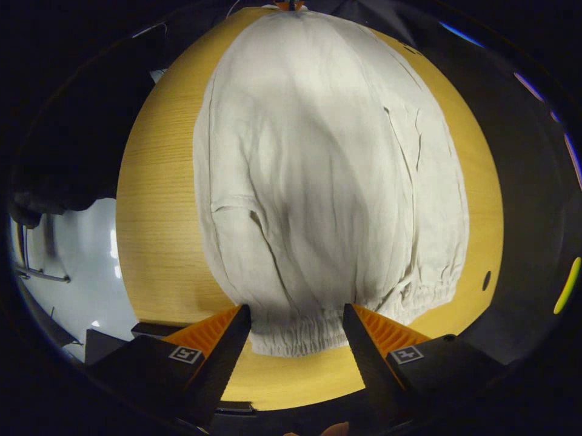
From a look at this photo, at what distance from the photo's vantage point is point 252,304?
0.412 ft

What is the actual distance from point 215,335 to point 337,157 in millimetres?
159

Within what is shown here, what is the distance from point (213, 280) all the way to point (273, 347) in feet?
0.264

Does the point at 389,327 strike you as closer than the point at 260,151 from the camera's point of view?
Yes

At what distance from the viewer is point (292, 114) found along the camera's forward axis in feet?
0.431

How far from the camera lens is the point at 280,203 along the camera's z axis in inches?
5.12

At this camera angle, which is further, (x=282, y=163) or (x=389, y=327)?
(x=282, y=163)

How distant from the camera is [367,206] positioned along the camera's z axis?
0.474ft

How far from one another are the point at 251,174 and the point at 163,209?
0.232 ft

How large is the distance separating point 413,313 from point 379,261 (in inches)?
3.79

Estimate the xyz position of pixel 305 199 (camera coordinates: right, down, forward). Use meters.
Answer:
(0.010, -0.015, 0.134)

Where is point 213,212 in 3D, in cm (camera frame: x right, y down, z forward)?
(-5.0, -0.4, 11.9)

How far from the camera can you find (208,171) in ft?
0.388

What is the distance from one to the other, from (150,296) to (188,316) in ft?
0.120

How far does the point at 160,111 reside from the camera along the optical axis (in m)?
0.114

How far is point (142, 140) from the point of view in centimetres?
11.2

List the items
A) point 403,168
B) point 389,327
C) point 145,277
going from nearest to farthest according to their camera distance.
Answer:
point 389,327 < point 145,277 < point 403,168

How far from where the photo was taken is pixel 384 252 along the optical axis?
0.147 metres

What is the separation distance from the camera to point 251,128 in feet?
0.404

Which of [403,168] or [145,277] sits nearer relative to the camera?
[145,277]

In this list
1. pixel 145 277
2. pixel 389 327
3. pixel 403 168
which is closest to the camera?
pixel 389 327

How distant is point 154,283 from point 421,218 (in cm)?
24.6

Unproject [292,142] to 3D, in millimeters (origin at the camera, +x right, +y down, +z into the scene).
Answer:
(1, -63, 132)
